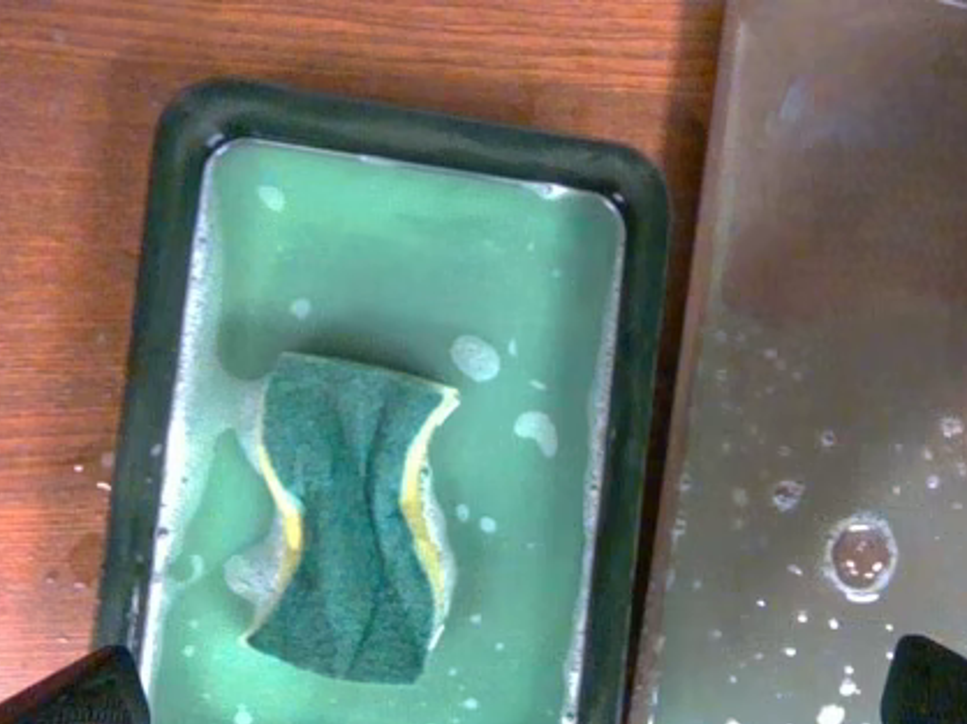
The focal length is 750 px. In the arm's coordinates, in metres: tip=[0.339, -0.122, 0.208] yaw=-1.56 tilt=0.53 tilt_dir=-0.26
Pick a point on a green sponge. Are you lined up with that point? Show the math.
Green sponge: at (345, 521)
Where the gripper would land: (440, 529)
Error right in the picture ≈ -0.035 m
Error up in the picture ≈ 0.005 m
Picture right, in the arm's axes = (cos(yaw), sin(yaw)) = (cos(-1.56), sin(-1.56)) = (0.011, -1.000)
Picture up, in the arm's axes = (-sin(yaw), cos(yaw)) = (1.000, 0.011)
Move = error right · picture right + error up · picture up = -0.035 · (0.011, -1.000) + 0.005 · (1.000, 0.011) = (0.005, 0.035) m
Goal = tip + move = (0.339, -0.122) + (0.005, 0.035) = (0.344, -0.087) m
Length of the move = √(0.005² + 0.035²) = 0.035 m
Lined up (within 0.02 m)? 0.035 ≥ 0.02, so no
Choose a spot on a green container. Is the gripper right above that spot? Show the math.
Green container: at (403, 234)
Where the gripper would land: (440, 529)
Error right in the picture ≈ -0.016 m
Error up in the picture ≈ 0.120 m
Picture right, in the arm's axes = (cos(yaw), sin(yaw)) = (cos(-1.56), sin(-1.56)) = (0.011, -1.000)
Picture up, in the arm's axes = (-sin(yaw), cos(yaw)) = (1.000, 0.011)
Move = error right · picture right + error up · picture up = -0.016 · (0.011, -1.000) + 0.120 · (1.000, 0.011) = (0.120, 0.017) m
Goal = tip + move = (0.339, -0.122) + (0.120, 0.017) = (0.459, -0.105) m
Length of the move = √(0.120² + 0.017²) = 0.121 m
Lined up (within 0.02 m)? 0.121 ≥ 0.02, so no
